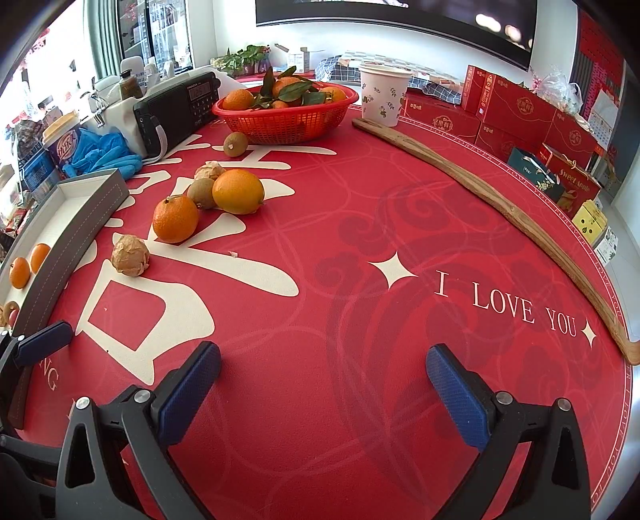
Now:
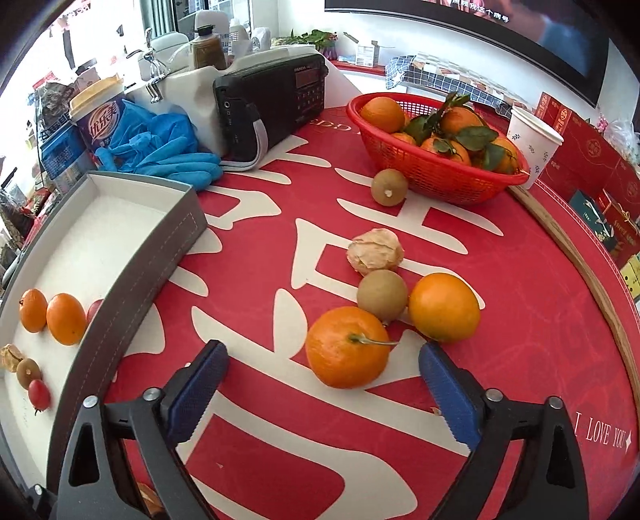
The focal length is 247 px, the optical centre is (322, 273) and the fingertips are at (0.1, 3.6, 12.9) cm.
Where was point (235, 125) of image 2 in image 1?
[147, 132]
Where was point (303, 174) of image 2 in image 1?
[191, 154]
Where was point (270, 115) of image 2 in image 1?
[171, 122]
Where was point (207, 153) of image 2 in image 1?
[133, 154]
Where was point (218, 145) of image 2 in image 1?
[140, 149]
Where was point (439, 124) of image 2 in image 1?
[270, 93]
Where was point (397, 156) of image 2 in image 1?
[239, 123]
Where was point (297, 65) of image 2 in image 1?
[190, 83]
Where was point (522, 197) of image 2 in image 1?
[372, 129]
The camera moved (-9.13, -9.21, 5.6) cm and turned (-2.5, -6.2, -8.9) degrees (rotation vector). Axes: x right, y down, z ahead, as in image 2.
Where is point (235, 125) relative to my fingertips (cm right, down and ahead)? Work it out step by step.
Same point in image 1: (147, 132)
Lens distortion: too large to triangulate
Estimated depth ≈ 16.7 cm
Right of the camera ≈ -7.2 cm
Down from the camera ≈ -12.2 cm
From the fingertips = (right, down, depth) − fingertips = (-7.2, -12.2, 16.7) − (0.1, 3.6, 12.9) = (-7.3, -15.8, 3.8) cm
Between the fingers? no
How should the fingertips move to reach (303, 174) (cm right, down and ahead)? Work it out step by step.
Same point in image 1: (191, 154)
Lens distortion: too large to triangulate
Estimated depth ≈ 19.4 cm
Right of the camera ≈ -1.6 cm
Down from the camera ≈ -8.3 cm
From the fingertips = (right, down, depth) − fingertips = (-1.6, -8.3, 19.4) − (0.1, 3.6, 12.9) = (-1.7, -11.9, 6.5) cm
Between the fingers? no
